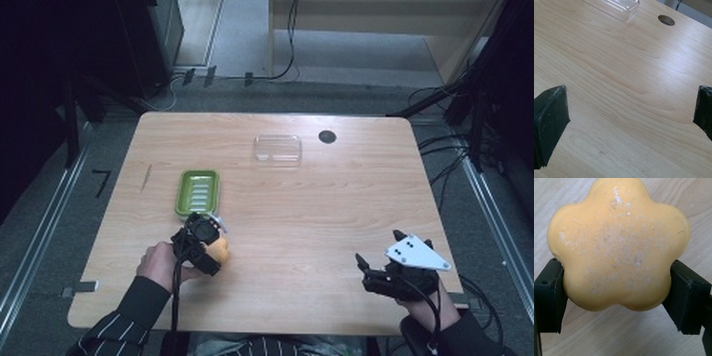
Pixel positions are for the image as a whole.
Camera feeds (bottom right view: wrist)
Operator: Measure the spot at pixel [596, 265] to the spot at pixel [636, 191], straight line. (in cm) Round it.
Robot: 4 centimetres
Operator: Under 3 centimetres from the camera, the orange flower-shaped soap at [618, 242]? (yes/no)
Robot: no
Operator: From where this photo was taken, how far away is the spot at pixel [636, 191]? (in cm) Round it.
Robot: 8 centimetres
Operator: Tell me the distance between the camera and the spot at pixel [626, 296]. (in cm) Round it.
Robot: 8 centimetres
